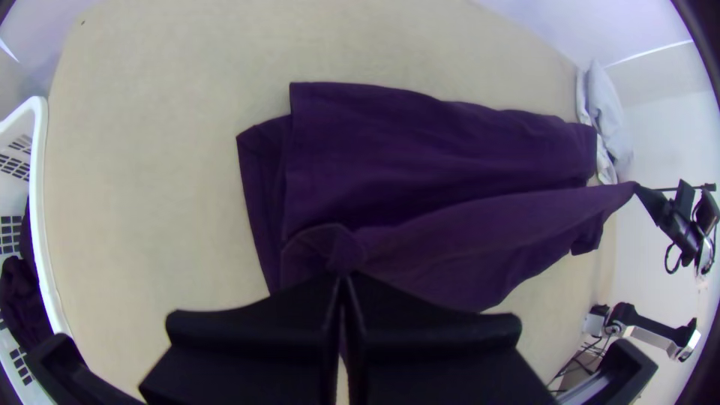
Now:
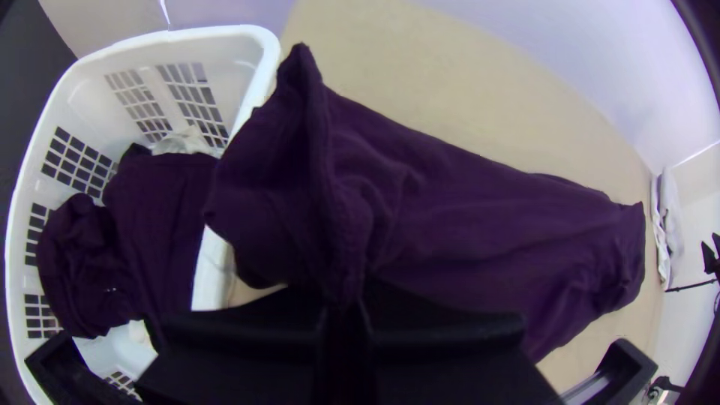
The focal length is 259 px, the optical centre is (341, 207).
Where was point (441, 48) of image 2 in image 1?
[168, 17]
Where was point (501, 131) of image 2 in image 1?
[220, 81]
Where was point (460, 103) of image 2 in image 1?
[168, 76]
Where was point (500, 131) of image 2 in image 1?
[218, 82]
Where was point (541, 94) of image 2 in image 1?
[325, 0]
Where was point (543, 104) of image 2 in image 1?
[322, 12]
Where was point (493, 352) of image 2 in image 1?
on the gripper
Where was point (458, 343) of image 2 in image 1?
on the gripper
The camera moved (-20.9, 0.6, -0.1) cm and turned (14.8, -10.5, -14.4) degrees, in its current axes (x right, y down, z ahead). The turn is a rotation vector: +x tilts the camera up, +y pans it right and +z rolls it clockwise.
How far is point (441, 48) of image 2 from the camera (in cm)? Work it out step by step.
Match in image 1: (168, 17)
Lens distortion: too large to triangulate
Estimated depth: about 24.3 cm
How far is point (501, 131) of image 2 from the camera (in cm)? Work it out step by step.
Match in image 1: (220, 81)
Lens distortion: too large to triangulate
Estimated depth: about 22.4 cm
